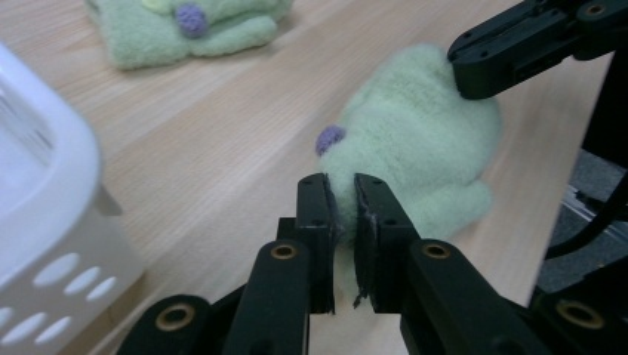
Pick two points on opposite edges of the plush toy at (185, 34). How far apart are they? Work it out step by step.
Actual span ≈ 9.0 cm
Opposite edges: (102, 34), (274, 34)
Span in pixels = 274 − 102 = 172 px
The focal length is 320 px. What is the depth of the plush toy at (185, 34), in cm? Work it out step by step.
Distance from the camera = focal length × actual span ÷ span in pixels = 320 × 9.0 ÷ 172 = 16.7 cm
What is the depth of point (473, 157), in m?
0.138
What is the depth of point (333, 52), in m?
0.211
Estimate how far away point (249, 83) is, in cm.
18.2
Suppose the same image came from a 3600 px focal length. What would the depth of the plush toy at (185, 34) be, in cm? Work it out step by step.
Distance from the camera = focal length × actual span ÷ span in pixels = 3600 × 9.0 ÷ 172 = 188.4 cm
